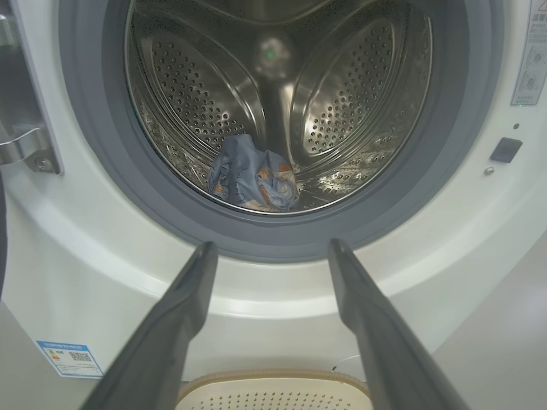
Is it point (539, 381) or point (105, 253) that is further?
point (539, 381)

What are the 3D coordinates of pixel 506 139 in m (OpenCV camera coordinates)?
(0.208, -0.059, 0.235)

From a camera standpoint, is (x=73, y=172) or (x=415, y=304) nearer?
(x=73, y=172)

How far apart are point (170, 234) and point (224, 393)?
0.768ft

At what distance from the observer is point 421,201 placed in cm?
27.1

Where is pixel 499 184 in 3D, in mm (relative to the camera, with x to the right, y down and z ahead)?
(222, -20, 261)

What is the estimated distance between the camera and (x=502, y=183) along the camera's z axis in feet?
0.85

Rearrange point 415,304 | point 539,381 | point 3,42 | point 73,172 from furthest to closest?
point 539,381 → point 415,304 → point 73,172 → point 3,42

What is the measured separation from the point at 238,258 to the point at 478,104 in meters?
0.26

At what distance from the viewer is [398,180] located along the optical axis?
287 millimetres

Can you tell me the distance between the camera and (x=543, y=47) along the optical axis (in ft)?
0.63

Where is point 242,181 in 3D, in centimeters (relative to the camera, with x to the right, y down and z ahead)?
(-4.7, -3.4, 42.6)

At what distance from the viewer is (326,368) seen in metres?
0.44

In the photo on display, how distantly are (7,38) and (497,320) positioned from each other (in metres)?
0.95

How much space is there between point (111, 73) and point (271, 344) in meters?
0.36

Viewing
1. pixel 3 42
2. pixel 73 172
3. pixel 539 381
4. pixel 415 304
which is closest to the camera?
pixel 3 42

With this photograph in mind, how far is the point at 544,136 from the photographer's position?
0.23m

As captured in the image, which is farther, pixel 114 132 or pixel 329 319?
pixel 329 319

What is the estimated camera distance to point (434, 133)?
0.25 metres

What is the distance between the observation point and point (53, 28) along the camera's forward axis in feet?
0.56

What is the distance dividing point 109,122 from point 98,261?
0.14 meters

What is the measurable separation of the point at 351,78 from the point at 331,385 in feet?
1.71

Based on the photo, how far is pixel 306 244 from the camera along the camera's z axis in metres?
0.30
